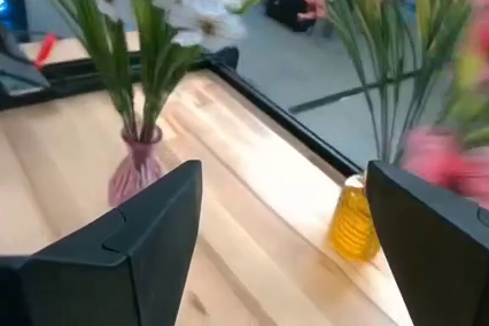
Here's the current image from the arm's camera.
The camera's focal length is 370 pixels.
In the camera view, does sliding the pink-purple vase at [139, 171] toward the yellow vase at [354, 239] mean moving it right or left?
right

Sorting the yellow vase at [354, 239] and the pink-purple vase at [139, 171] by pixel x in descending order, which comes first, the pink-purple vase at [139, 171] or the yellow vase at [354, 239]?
the yellow vase

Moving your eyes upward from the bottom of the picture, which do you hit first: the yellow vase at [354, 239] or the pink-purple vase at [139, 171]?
the yellow vase

